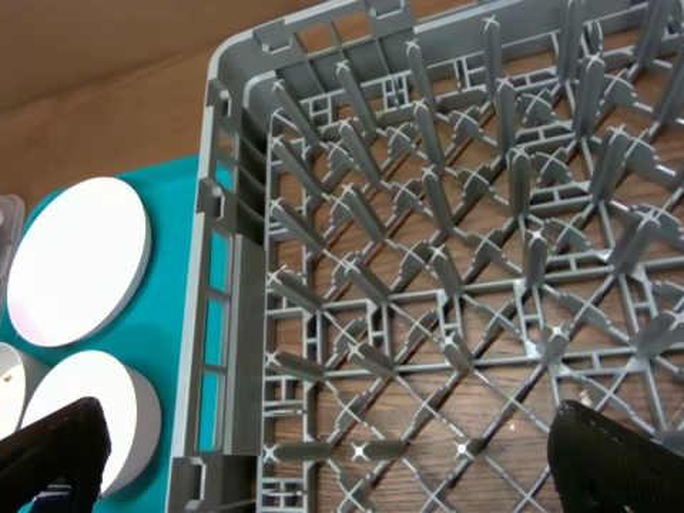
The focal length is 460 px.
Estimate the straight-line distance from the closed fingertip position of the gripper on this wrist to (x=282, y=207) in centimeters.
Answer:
23.8

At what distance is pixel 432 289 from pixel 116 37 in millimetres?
499

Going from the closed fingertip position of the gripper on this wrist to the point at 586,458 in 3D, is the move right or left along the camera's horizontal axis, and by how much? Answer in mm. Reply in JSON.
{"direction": "right", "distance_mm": 47}

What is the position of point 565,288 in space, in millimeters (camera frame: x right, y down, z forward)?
(151, 22, 317)

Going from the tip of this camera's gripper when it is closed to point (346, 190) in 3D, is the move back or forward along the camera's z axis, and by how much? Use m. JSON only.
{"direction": "forward", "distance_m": 0.204}

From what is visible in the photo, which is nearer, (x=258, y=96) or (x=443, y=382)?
(x=443, y=382)

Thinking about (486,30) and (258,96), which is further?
(258,96)

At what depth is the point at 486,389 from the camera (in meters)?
0.313

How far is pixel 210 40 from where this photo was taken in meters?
0.560

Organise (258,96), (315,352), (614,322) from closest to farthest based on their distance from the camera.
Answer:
(614,322) → (315,352) → (258,96)

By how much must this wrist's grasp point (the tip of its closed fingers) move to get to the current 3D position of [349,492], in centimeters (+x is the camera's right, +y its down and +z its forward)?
(0.8, 11.8, 20.5)

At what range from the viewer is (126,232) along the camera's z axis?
0.472m

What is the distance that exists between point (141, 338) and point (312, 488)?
0.214m

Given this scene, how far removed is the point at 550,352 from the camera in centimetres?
28.8

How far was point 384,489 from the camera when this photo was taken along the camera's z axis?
0.313 m

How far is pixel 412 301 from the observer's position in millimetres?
348

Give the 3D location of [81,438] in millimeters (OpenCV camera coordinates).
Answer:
(-49, 34, 85)

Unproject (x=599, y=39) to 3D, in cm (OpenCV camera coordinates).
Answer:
(19.8, -16.7, 35.9)

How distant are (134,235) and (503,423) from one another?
1.240 ft

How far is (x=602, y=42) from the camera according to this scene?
1.167ft

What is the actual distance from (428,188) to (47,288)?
0.425 metres

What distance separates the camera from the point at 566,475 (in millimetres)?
90

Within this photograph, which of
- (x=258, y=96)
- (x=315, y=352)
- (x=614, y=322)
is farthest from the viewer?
(x=258, y=96)

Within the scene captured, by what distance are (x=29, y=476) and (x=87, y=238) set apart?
0.482m

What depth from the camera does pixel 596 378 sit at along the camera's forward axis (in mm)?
291
